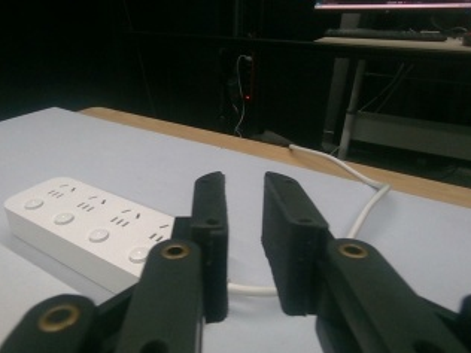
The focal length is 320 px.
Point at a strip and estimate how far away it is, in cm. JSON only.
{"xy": [87, 227], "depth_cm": 26.7}
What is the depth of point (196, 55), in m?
1.626
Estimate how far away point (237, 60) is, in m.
2.046
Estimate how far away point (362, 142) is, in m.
1.876
